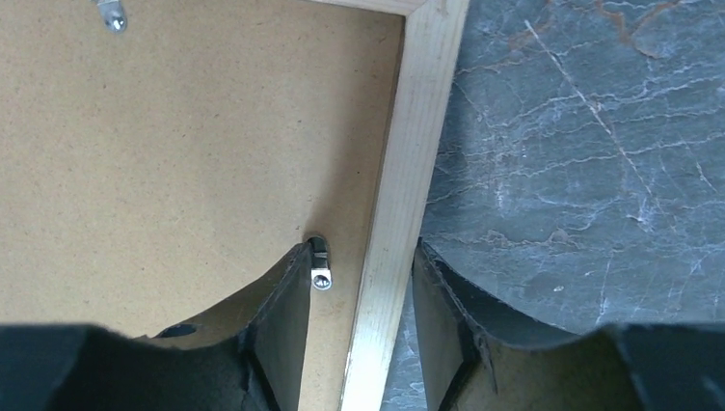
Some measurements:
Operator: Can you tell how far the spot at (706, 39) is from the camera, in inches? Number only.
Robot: 4.8
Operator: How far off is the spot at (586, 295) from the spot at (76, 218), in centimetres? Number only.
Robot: 19.8
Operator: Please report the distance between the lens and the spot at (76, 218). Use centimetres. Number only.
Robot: 16.0
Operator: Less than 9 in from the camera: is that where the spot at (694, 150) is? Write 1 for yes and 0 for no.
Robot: 1
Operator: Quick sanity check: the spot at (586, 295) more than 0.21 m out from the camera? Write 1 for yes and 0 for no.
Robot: 0
